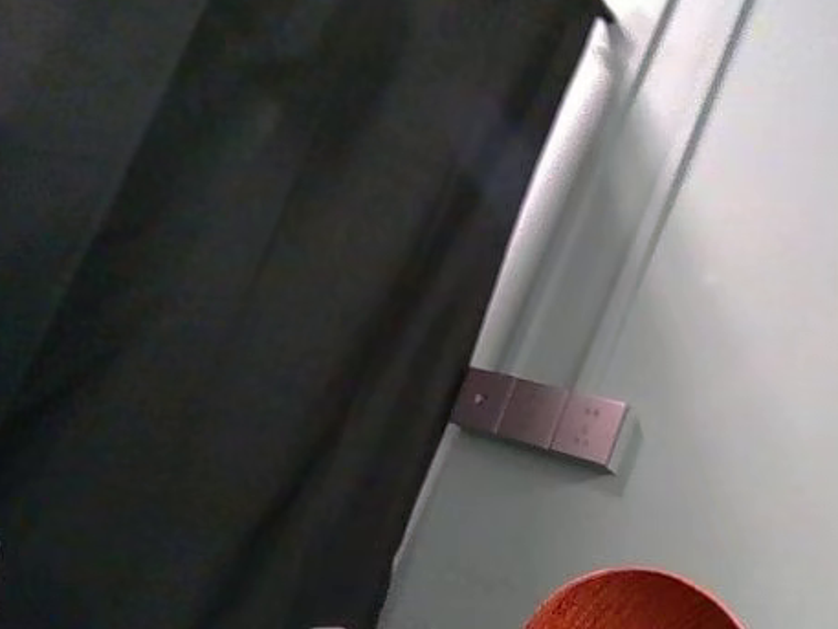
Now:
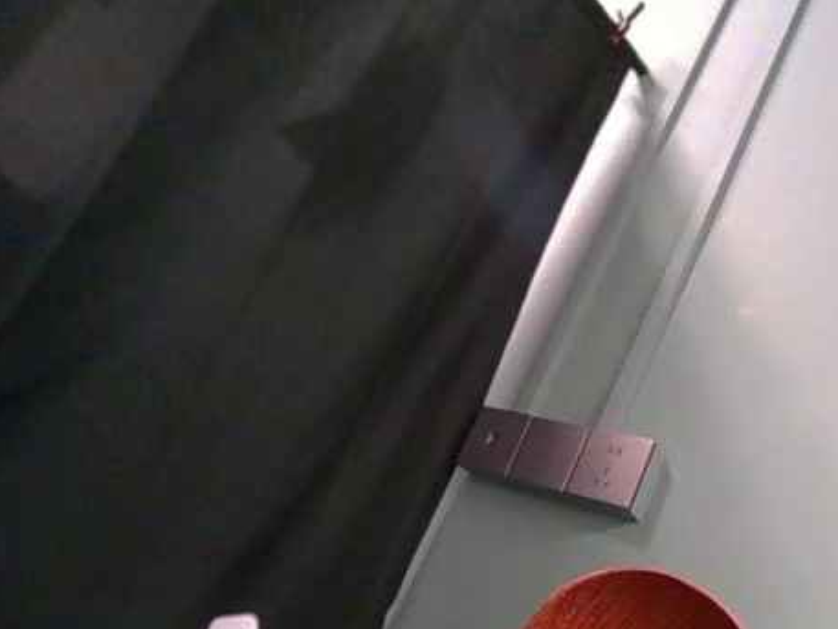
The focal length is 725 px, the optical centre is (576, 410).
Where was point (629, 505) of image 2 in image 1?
[606, 461]
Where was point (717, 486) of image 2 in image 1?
[683, 443]
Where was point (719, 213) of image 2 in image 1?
[686, 175]
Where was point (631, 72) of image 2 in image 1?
[599, 21]
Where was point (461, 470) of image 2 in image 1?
[453, 425]
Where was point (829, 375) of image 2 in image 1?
[782, 341]
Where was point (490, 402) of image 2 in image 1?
[476, 363]
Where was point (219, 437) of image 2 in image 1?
[236, 414]
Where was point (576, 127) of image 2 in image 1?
[547, 84]
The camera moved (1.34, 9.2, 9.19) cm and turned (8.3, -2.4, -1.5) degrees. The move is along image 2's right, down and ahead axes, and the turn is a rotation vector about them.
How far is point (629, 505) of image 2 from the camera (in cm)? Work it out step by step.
In image 1: (606, 461)
Lens distortion: small
Corrected for the turn = (606, 461) rotated by (-8.3, 2.4, 1.5) degrees = (635, 570)
Parallax in y = 570 - 505 = 65 px
Pixels from centre = 570 - 410 = 160 px
Depth = (focal length · move down - pixels from centre · move ahead) / parallax = (725 · 9.2 - 160 · 9.19) / 65 = (6670 - 1470.4) / 65 = 5199.6 / 65 = 80.0 cm
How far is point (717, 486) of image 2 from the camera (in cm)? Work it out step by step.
In image 1: (683, 443)
Lens distortion: small
Corrected for the turn = (683, 443) rotated by (-8.3, 2.4, 1.5) degrees = (714, 554)
Parallax in y = 554 - 486 = 68 px
Pixels from centre = 554 - 410 = 144 px
Depth = (focal length · move down - pixels from centre · move ahead) / parallax = (725 · 9.2 - 144 · 9.19) / 68 = (6670 - 1323.36) / 68 = 5346.64 / 68 = 78.6 cm
